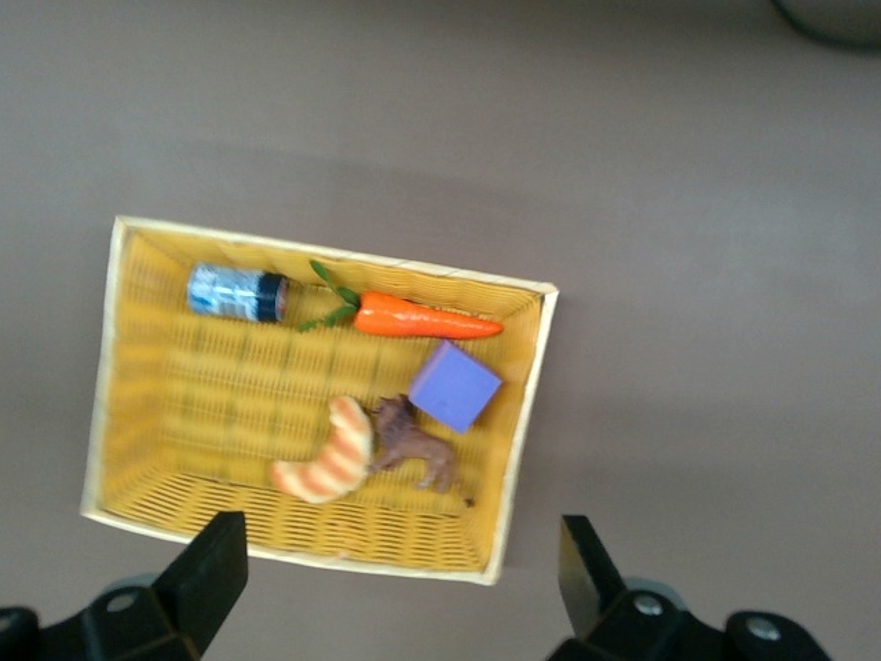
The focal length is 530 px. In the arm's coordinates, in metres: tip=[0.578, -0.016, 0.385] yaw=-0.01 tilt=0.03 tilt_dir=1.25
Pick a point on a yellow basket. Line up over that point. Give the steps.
Yellow basket: pixel (207, 398)
Going straight down, the gripper lands at: (426, 362)
Gap right in the image: about -0.224 m
Gap up in the image: about -0.038 m
Image right, in the arm's axes = (cos(yaw), sin(yaw)) = (cos(-0.01), sin(-0.01)) = (1.000, -0.010)
Image up, in the arm's axes = (-sin(yaw), cos(yaw)) = (0.010, 1.000)
Move = gap right * image right + gap up * image up = -0.224 * (1.000, -0.010) + (-0.038) * (0.010, 1.000) = (-0.224, -0.036) m
Target = tip + move = (0.578, -0.016) + (-0.224, -0.036) = (0.354, -0.052) m
Distance to move = sqrt((-0.224)^2 + (-0.036)^2) = 0.227 m
Already lined up (within 0.02 m)? 0.227 >= 0.02, so no
